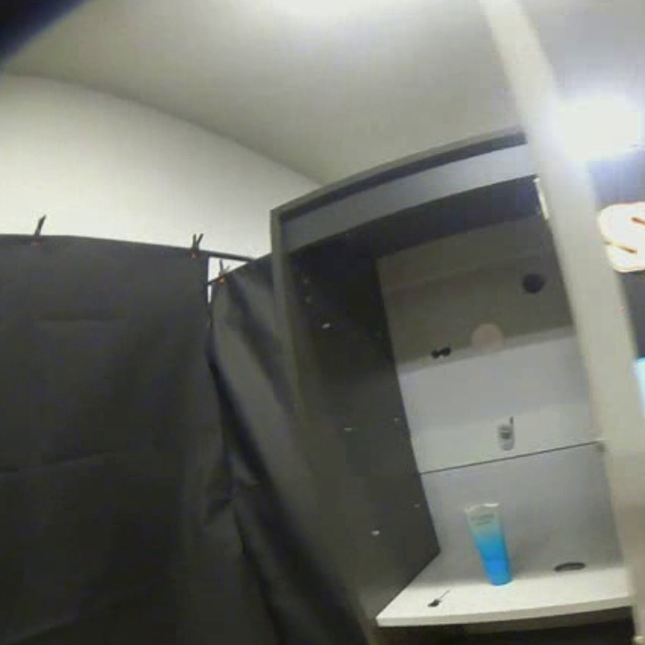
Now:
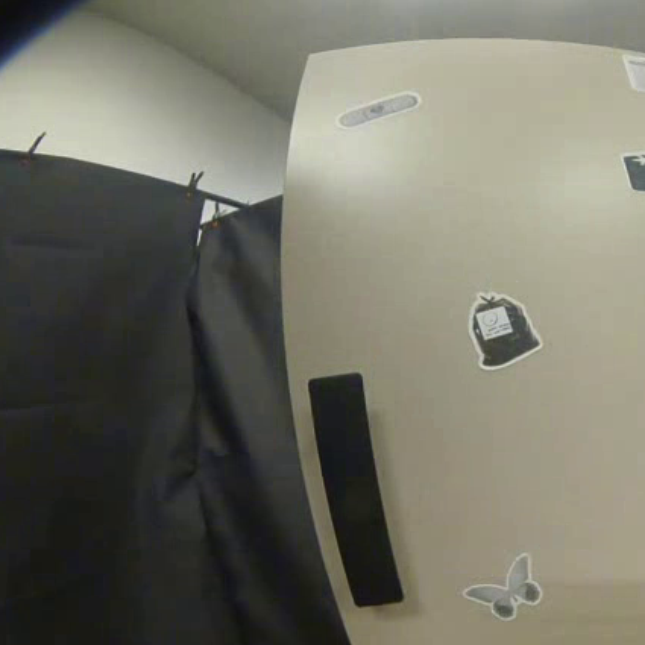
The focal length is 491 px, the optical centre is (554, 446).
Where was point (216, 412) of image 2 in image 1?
[237, 446]
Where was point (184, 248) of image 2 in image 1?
[199, 307]
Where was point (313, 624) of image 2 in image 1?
[336, 621]
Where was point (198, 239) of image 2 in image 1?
[208, 296]
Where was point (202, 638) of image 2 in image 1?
[244, 639]
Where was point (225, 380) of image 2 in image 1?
[242, 419]
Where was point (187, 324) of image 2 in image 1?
[201, 372]
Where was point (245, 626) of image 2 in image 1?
[280, 626]
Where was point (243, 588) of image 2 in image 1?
[277, 594]
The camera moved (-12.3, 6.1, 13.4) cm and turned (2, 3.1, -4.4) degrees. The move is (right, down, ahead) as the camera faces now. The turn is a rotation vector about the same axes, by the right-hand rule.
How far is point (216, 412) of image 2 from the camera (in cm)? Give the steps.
Same point in image 1: (237, 446)
Lens distortion: too large to triangulate
Estimated depth ≈ 88.7 cm
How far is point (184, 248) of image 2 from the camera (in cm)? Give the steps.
Same point in image 1: (199, 307)
Lens distortion: too large to triangulate
Estimated depth ≈ 79.8 cm
